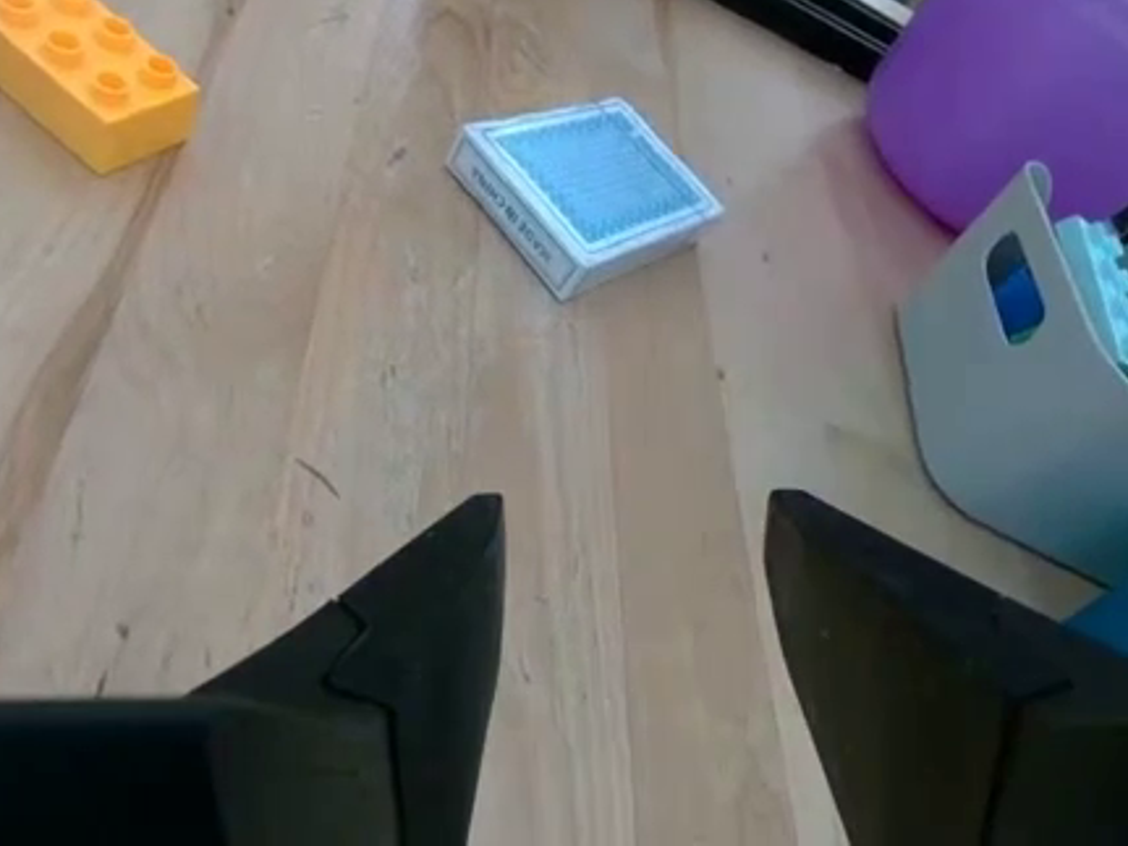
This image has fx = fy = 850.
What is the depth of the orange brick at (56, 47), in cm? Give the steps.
Real size ≈ 3.5 cm
Edges: (13, 97), (98, 1)
Size in pixels = sqrt((98 - 13)^2 + (97 - 1)^2) = 128 px
Distance from the camera = focal length * real size / size in pixels = 850 * 3.5 / 128 = 23.2 cm
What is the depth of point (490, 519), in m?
0.097
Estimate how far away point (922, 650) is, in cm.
6.8
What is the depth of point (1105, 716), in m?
0.053
